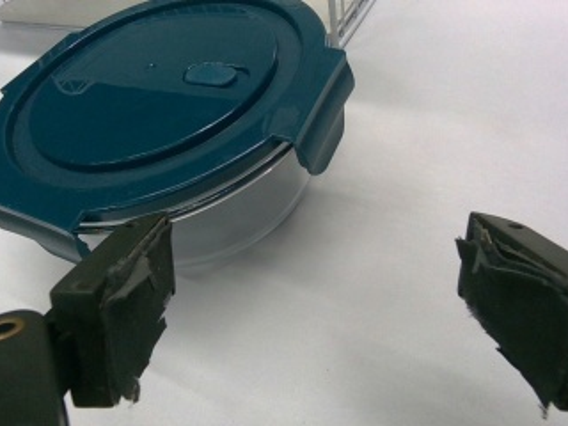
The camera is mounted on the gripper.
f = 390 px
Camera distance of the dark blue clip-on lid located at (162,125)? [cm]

14.1 cm

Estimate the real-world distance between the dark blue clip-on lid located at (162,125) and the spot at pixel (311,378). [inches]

4.3 in

